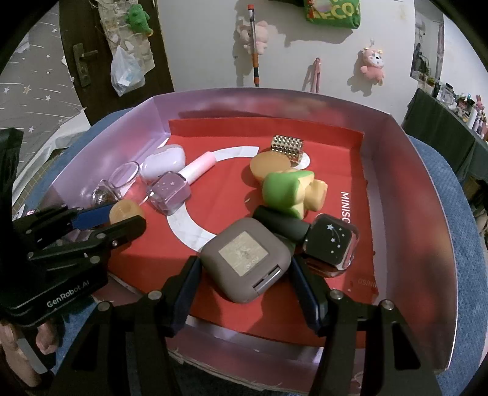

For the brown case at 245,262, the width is 5cm.
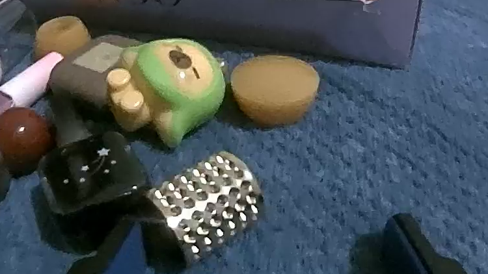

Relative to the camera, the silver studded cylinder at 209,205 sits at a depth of 11cm.
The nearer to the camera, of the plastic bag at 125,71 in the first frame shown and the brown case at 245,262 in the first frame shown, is the brown case.
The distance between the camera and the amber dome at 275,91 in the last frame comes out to 16cm.
